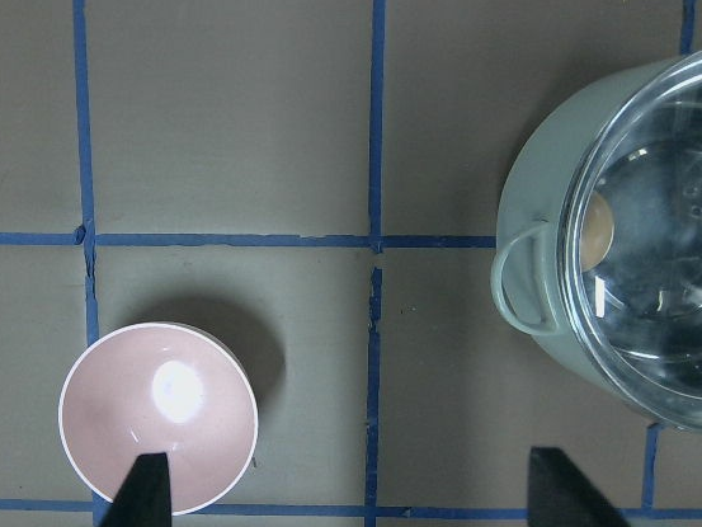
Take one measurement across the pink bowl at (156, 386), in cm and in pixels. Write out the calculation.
Physical size ≈ 14.9 cm
Edge pixels: (61, 396), (257, 434)
Size in the image = √((257 - 61)² + (434 - 396)²) = 200 px
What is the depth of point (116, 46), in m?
0.47
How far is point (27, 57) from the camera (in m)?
0.48
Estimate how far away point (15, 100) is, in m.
0.48
